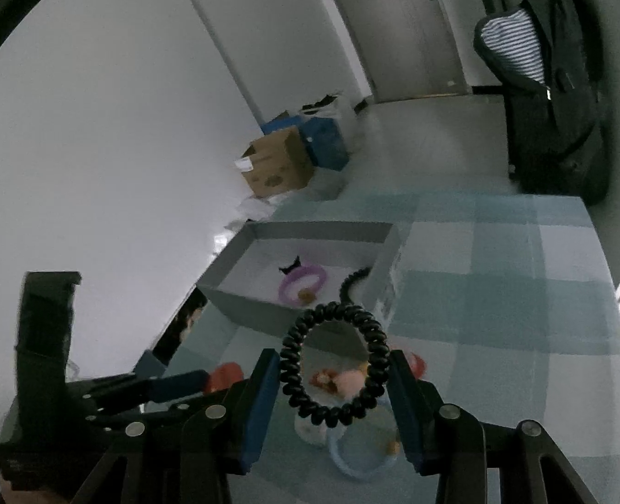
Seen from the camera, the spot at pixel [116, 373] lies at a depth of 80.0 centimeters.
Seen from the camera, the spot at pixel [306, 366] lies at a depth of 22.5 centimeters.
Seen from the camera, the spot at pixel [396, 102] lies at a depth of 220.0 centimeters.
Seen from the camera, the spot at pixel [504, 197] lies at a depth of 27.2 centimeters.
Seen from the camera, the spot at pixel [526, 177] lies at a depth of 40.6 centimeters.
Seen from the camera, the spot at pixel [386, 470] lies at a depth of 13.6 centimeters.
